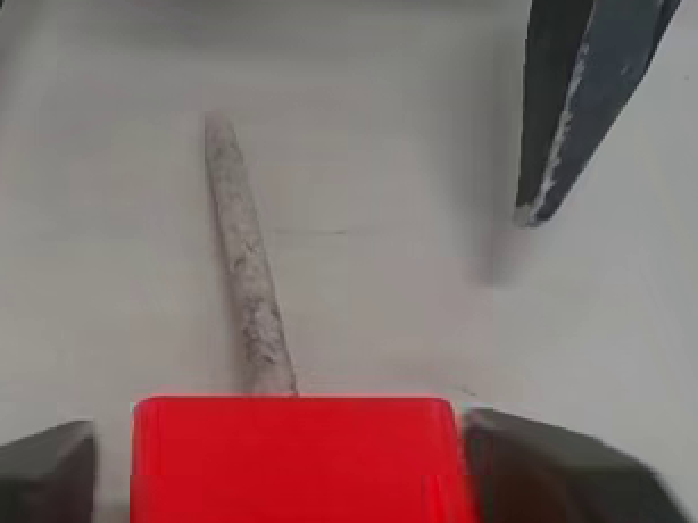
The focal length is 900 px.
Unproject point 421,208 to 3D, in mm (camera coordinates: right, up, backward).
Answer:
(10, 8, -138)

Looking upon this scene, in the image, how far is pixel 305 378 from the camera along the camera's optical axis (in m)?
0.11

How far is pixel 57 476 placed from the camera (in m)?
0.08

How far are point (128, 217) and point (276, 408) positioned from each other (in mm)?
50

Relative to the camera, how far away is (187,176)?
0.436 feet

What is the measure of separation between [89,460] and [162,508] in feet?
0.05

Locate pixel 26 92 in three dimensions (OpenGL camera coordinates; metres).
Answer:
(-0.051, 0.027, -0.138)

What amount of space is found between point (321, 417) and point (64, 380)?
38mm

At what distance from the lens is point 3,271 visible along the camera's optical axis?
11.7cm

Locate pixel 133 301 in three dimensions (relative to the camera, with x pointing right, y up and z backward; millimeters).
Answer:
(-29, -5, -117)

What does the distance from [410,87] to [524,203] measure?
1.66 inches

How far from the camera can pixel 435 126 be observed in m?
0.15

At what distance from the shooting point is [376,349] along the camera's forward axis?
0.12 meters

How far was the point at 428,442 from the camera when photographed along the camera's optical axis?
0.09 meters

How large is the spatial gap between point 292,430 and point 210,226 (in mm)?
49

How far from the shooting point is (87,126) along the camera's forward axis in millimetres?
136

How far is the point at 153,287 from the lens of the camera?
0.389 feet
